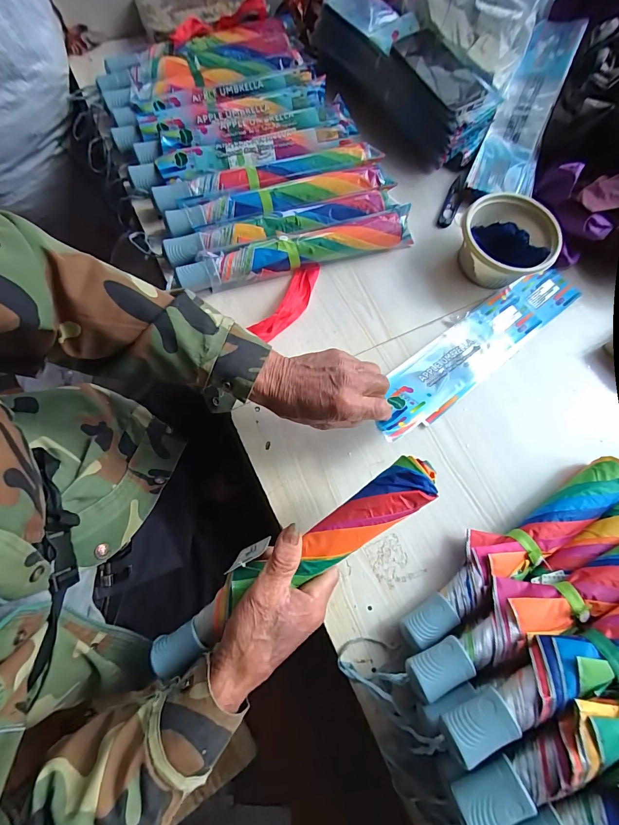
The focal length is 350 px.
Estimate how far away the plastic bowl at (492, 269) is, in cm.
53.0
